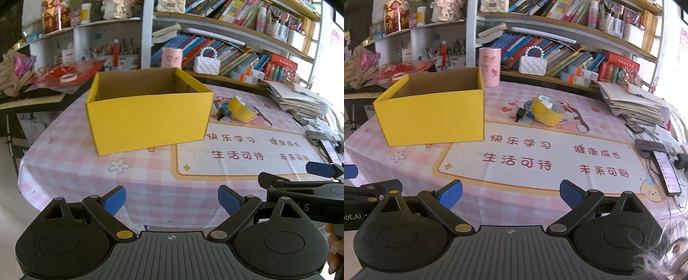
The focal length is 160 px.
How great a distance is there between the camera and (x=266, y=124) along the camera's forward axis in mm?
479

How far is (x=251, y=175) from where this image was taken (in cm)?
30.0

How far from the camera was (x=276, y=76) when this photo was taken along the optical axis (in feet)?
2.57

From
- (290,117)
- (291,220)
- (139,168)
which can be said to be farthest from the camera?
(290,117)

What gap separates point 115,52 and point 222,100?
0.53 metres

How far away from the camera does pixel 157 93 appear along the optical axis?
476 mm

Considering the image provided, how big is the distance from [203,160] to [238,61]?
2.223 feet

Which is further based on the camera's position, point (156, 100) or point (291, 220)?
point (156, 100)

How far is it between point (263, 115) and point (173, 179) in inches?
18.19

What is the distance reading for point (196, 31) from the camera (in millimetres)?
596

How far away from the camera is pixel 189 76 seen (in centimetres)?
37.6

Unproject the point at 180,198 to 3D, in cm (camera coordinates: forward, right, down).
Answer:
(28.2, 1.4, 9.0)

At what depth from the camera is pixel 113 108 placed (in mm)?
249

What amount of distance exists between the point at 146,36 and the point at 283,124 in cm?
68.4

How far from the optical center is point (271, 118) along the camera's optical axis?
528 millimetres

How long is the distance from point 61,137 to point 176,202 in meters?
0.32

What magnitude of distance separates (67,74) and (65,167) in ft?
1.84

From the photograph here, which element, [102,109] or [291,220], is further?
[102,109]

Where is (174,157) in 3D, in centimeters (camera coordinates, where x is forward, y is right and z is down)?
(32.1, 0.3, 1.7)

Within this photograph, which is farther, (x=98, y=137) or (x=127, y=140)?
(x=127, y=140)

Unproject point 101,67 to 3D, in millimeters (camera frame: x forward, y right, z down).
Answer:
(650, -343, -394)

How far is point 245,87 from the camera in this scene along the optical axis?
747 millimetres

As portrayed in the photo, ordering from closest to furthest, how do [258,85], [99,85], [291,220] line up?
[291,220], [99,85], [258,85]
